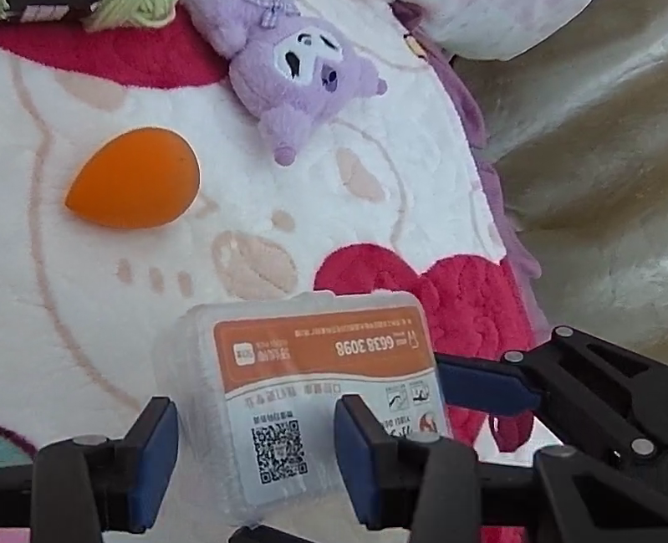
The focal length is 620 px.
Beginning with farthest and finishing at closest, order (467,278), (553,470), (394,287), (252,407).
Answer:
(467,278)
(394,287)
(252,407)
(553,470)

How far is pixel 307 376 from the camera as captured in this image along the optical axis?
0.539 ft

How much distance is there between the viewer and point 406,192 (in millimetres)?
375

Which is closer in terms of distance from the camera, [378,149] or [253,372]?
[253,372]

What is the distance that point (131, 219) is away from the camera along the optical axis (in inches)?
9.08

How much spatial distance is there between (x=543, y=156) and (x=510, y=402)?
613 millimetres

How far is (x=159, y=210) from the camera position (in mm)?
234

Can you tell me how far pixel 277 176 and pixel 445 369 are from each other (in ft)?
0.473

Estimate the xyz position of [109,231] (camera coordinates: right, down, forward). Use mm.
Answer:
(-89, -16, 237)

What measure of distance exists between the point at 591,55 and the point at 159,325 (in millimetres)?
624

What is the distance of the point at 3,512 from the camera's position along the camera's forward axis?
8.0 centimetres

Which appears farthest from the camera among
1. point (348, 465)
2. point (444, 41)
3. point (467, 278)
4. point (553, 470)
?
point (444, 41)

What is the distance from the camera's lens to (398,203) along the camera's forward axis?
0.367 m

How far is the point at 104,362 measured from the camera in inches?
8.61

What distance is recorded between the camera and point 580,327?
67.4 centimetres

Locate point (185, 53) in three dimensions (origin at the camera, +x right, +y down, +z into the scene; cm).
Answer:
(-7.3, -11.0, 29.5)

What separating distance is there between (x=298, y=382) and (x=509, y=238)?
0.322 metres

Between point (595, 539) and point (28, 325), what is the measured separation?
7.70 inches

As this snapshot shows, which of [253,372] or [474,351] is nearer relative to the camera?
[253,372]

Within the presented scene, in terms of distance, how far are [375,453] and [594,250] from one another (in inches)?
25.03

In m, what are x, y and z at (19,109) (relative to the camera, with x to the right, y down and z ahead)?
(-0.125, -0.066, 0.223)

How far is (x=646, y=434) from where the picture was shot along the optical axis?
17.2 cm
